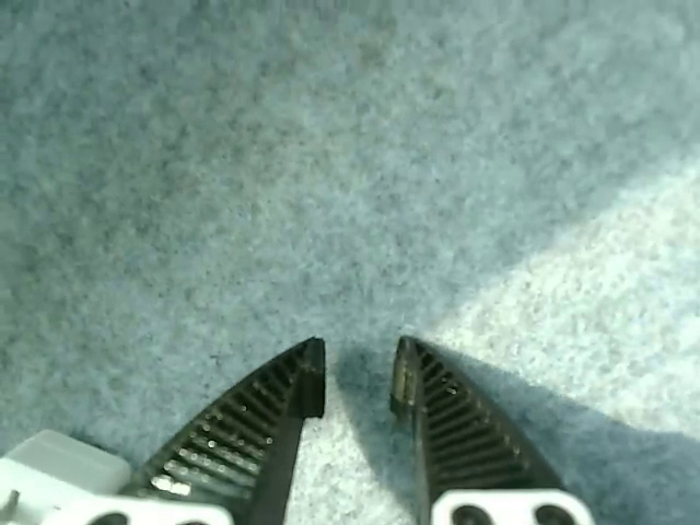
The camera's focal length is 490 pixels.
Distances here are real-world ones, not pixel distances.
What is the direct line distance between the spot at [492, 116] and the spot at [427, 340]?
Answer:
Approx. 56 millimetres.
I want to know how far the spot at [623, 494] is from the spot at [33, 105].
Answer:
Approx. 188 millimetres.
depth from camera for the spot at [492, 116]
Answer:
Approx. 116 millimetres.
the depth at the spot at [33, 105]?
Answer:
Approx. 144 millimetres.
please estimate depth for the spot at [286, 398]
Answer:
Approx. 99 millimetres.
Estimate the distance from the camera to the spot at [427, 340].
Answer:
Approx. 121 millimetres.
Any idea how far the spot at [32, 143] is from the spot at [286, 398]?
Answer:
Approx. 112 millimetres.
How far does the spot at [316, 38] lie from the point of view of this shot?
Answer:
Approx. 125 millimetres.
